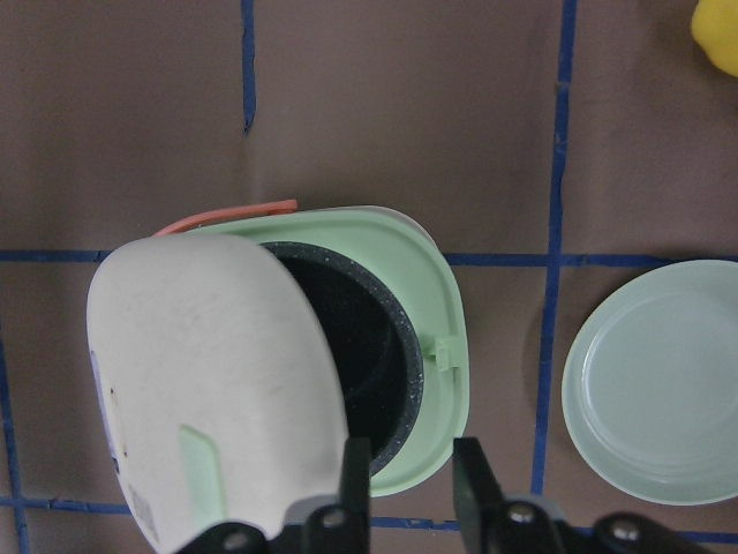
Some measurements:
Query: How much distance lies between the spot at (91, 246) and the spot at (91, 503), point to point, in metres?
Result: About 0.248 m
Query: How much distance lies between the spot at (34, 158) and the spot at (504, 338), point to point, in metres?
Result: About 0.423 m
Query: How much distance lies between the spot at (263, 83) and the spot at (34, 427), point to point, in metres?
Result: About 0.380 m
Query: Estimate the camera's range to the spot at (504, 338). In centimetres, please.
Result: About 44.3 cm
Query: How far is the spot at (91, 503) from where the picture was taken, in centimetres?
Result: About 50.4 cm
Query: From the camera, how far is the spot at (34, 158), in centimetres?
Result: About 44.7 cm
